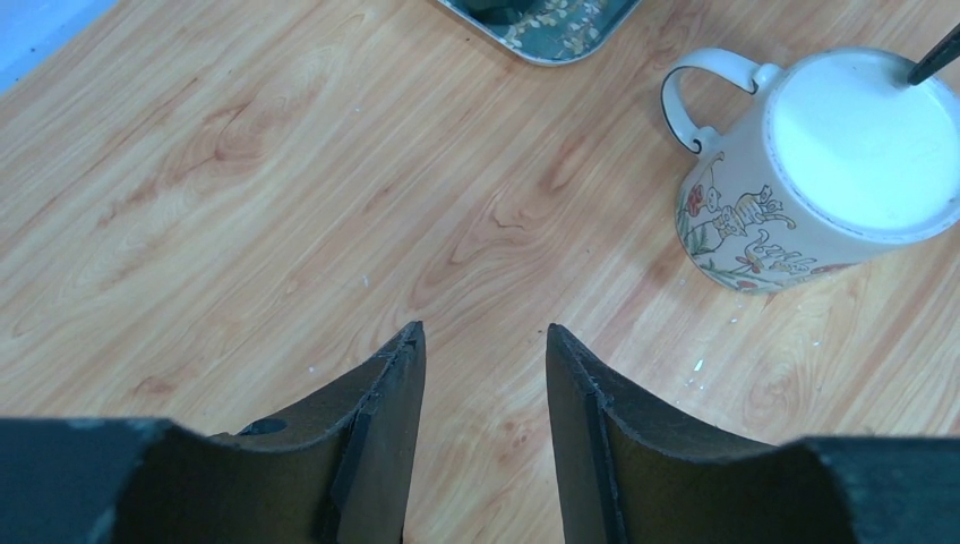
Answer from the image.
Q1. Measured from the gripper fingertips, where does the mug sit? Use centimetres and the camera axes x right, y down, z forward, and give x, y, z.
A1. (15.2, -5.8, 7.0)

